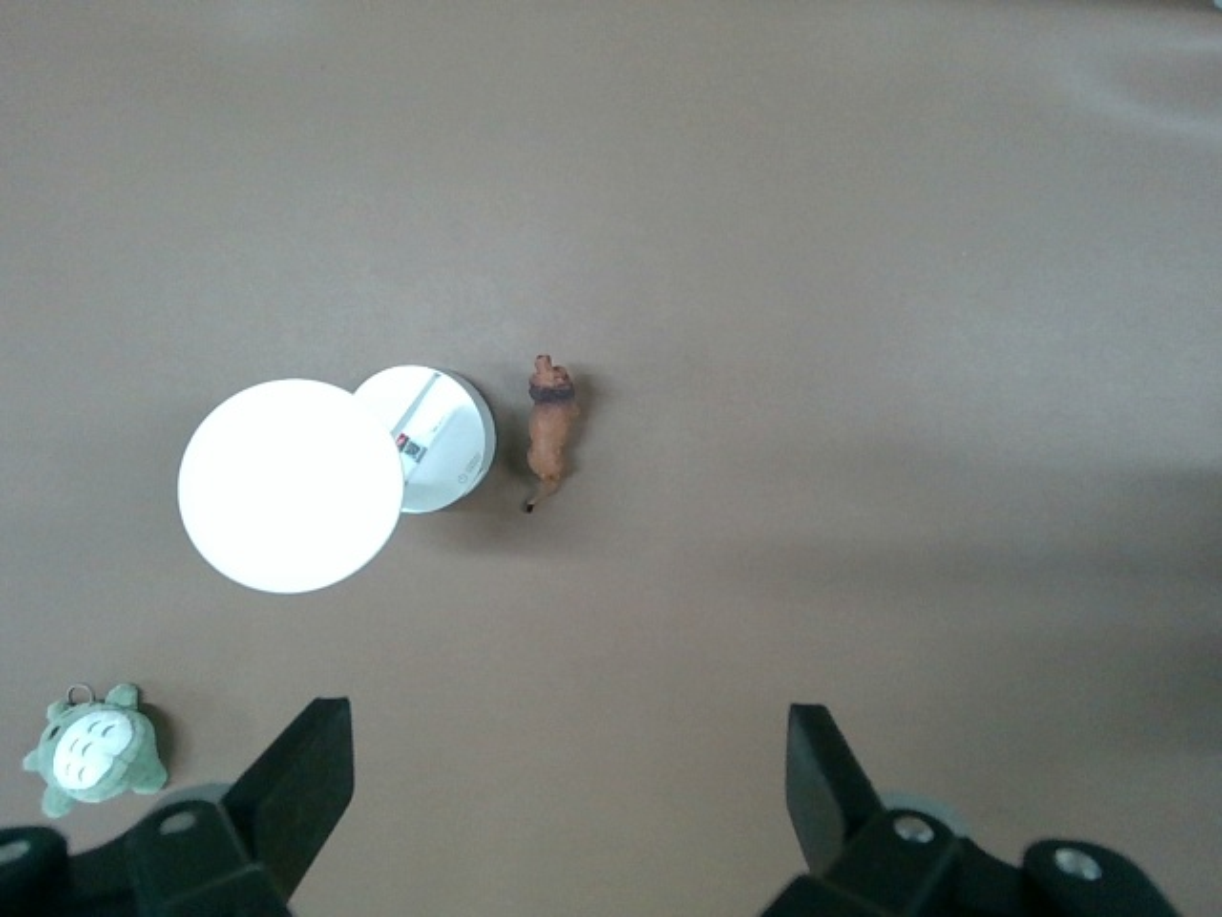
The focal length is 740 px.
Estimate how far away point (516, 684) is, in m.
0.634
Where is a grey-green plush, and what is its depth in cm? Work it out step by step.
Pixel: (92, 749)
Edge pixels: (77, 704), (105, 801)
Apparent size = sqrt((105 - 77)^2 + (801 - 704)^2) = 101 px
Real size ≈ 8.7 cm
Distance = focal length * real size / apparent size = 740 * 8.7 / 101 = 63.7 cm
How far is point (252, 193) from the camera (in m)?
0.605
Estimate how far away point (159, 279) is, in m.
0.617
